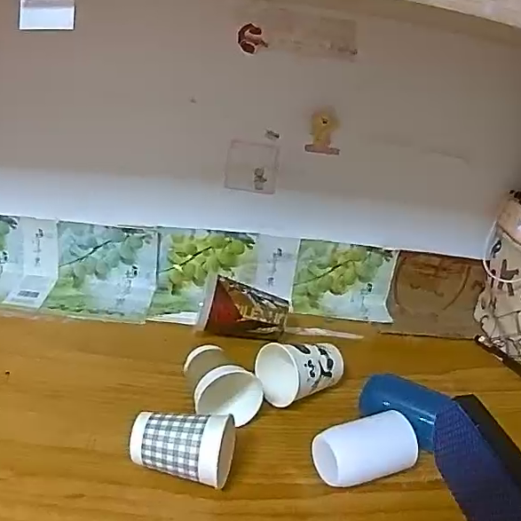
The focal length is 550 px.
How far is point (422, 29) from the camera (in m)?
0.677
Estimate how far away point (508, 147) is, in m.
0.730
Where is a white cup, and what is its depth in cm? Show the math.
Pixel: (290, 373)
Edge pixels: (299, 343), (299, 398)
Size in pixels = 398 - 343 = 55 px
Real size ~ 6.1 cm
Depth = focal length * real size / size in pixels = 550 * 6.1 / 55 = 61.0 cm
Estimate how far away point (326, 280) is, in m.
0.822
